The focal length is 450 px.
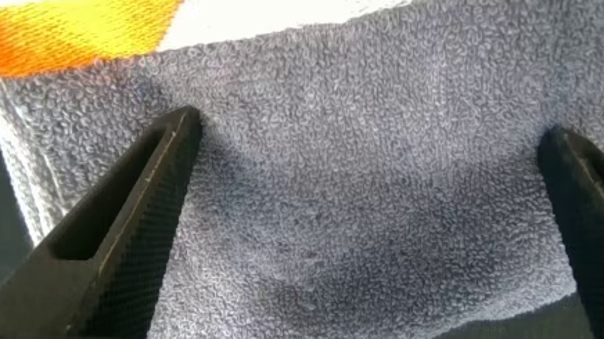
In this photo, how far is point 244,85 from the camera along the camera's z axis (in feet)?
0.43

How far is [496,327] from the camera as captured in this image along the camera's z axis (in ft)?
0.73

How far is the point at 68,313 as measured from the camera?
2.71 inches

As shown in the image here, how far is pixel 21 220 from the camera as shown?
218mm
